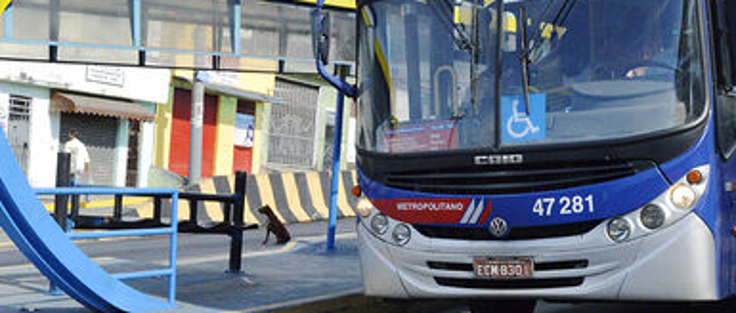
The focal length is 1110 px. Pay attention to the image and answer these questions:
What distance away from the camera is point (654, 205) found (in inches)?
271

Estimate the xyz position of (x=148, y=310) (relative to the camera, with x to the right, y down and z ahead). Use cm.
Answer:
(-169, 118, 845)

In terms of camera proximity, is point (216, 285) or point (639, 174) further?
point (216, 285)

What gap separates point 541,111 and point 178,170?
2893 centimetres

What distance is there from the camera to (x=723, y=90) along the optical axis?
7.20 m

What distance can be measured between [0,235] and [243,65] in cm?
829

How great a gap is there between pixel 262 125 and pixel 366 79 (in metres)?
32.2

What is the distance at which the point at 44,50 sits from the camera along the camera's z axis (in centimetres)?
1006

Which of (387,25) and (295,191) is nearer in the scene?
(387,25)

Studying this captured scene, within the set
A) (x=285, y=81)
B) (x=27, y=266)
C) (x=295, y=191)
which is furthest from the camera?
(x=285, y=81)

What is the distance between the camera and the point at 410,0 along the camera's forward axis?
312 inches

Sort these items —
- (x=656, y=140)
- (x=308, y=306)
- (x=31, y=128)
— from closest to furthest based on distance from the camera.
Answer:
(x=656, y=140) → (x=308, y=306) → (x=31, y=128)

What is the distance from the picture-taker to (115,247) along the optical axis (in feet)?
54.3

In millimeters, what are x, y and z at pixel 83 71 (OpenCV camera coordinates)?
(-7700, -2298, 29837)

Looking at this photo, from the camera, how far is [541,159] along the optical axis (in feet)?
23.3

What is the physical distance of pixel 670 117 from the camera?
6.97 metres

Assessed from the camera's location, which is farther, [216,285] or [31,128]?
[31,128]

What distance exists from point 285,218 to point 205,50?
1147 cm

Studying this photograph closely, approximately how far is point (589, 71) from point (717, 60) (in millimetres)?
812

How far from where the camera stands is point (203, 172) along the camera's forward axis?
3713 cm

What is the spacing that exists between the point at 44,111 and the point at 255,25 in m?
19.3

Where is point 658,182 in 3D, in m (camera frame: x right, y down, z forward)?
(1.78, 0.16, 6.87)

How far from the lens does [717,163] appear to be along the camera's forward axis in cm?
709
